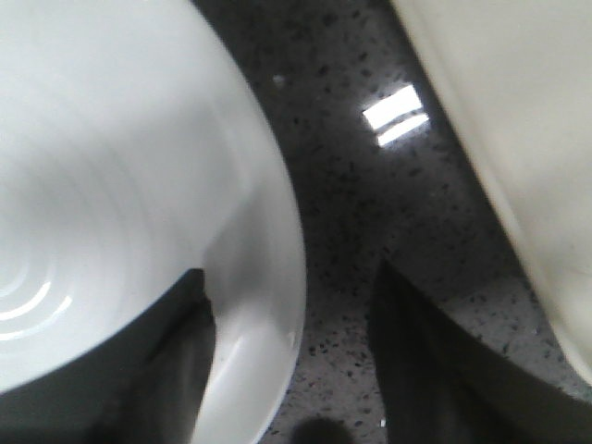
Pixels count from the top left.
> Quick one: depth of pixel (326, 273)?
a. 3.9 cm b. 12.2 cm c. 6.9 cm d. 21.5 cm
b
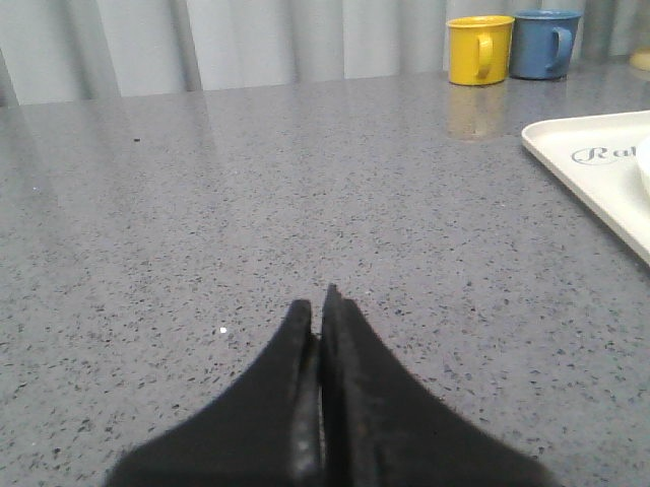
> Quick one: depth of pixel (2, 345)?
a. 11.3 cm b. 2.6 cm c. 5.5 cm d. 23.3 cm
d
